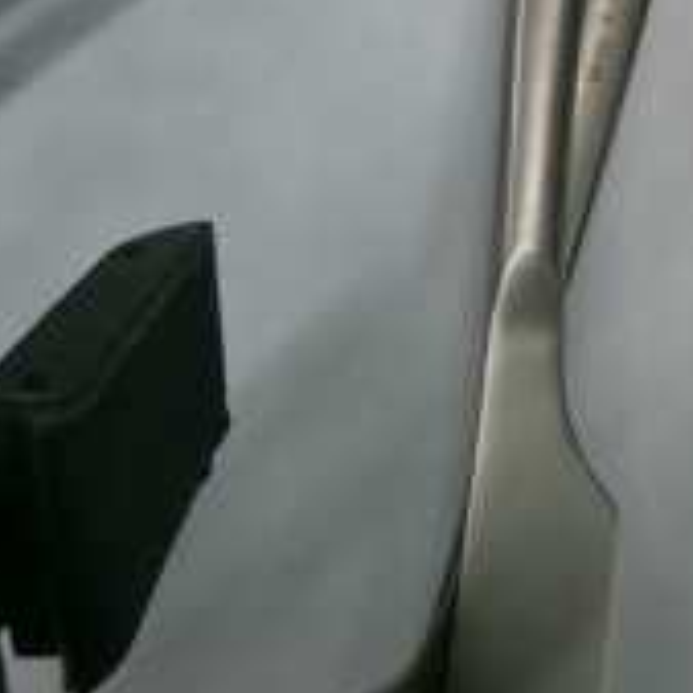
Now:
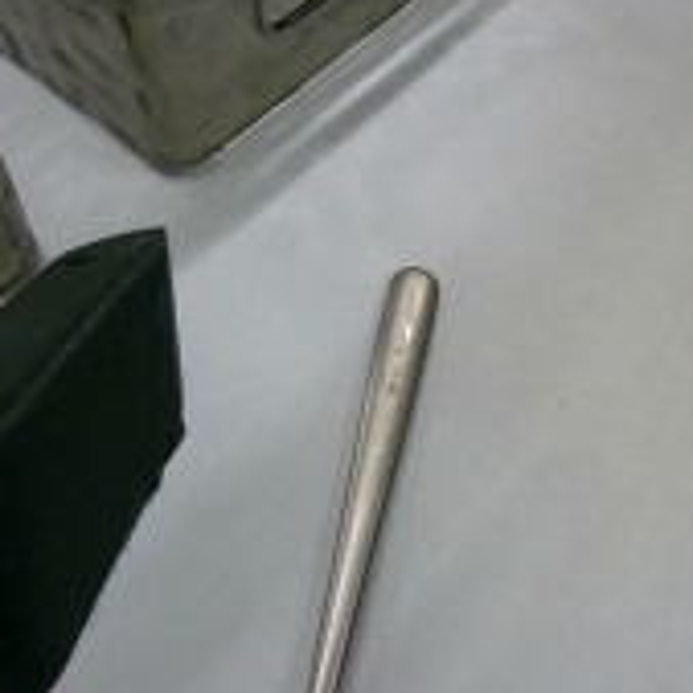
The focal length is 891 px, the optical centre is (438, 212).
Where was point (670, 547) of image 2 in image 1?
out of view
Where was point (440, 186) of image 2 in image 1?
out of view
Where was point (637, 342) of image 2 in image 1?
out of view
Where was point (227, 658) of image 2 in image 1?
[374, 422]
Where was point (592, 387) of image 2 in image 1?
out of view
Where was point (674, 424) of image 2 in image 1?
out of view
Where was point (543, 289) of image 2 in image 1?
out of view
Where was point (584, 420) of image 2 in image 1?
out of view
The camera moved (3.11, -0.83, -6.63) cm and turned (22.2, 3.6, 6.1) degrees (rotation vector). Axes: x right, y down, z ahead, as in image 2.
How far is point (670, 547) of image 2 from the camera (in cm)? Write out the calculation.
Match in image 1: out of view, so can't triangulate
Estimated depth ≈ 20.2 cm
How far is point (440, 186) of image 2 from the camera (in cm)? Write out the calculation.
Match in image 1: out of view, so can't triangulate
Estimated depth ≈ 25.7 cm
